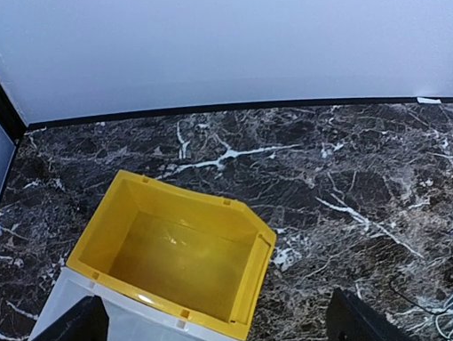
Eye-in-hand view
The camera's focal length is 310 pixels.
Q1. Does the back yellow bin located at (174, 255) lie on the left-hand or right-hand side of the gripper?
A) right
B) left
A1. B

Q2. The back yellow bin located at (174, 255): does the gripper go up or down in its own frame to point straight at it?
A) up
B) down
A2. B

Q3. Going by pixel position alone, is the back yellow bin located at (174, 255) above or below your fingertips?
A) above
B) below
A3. A

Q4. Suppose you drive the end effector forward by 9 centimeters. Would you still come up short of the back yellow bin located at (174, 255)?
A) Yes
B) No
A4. A

